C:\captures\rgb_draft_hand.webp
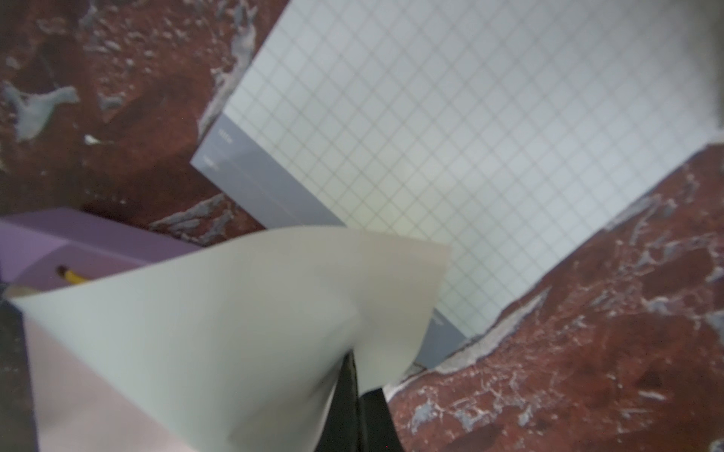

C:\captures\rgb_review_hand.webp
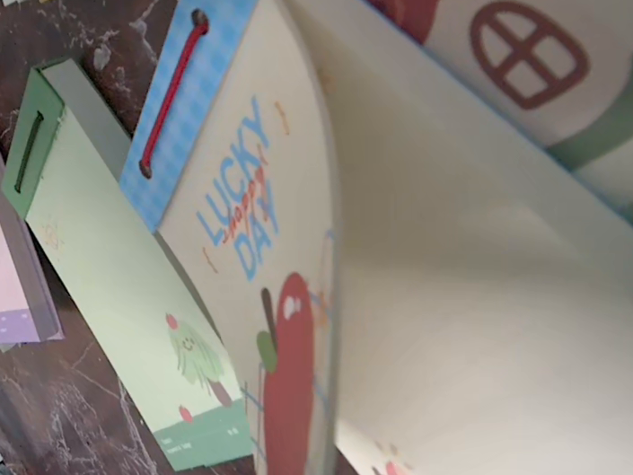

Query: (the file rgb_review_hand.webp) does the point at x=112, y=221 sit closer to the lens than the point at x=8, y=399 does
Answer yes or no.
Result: yes
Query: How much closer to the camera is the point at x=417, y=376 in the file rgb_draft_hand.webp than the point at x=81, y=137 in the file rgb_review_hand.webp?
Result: 4.0 inches
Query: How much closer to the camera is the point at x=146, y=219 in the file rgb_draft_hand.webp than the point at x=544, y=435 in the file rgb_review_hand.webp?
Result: 1.8 inches
